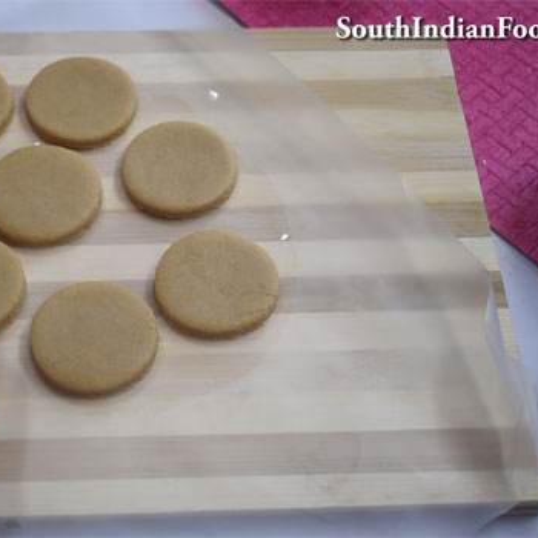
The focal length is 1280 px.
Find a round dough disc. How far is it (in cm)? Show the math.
Location: (94, 338)
Edges: (29, 345), (157, 331)
Span in pixels = √((157 - 29)² + (345 - 331)²) = 129 px
Physical span ≈ 5.4 cm
Distance = focal length · physical span / span in pixels = 1280 · 5.4 / 129 = 53.6 cm
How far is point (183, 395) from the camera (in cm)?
53.5
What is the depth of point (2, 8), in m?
0.67
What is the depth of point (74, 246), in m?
0.57
